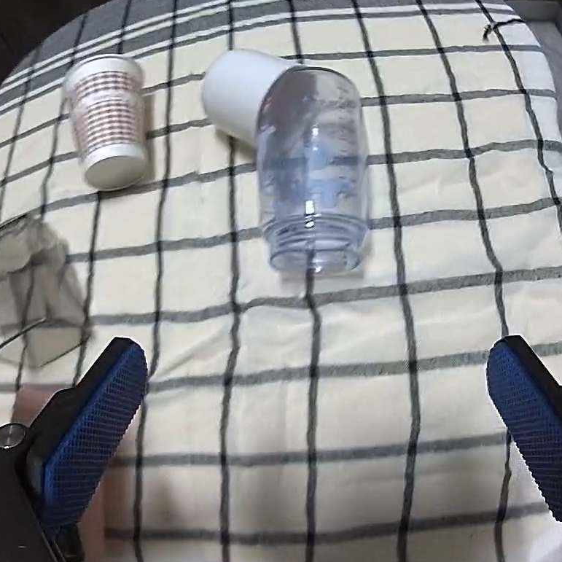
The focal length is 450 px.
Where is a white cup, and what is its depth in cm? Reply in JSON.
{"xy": [235, 87], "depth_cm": 29.5}
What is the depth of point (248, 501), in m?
0.233
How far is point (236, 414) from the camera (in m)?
0.258
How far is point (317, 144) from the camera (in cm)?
26.1
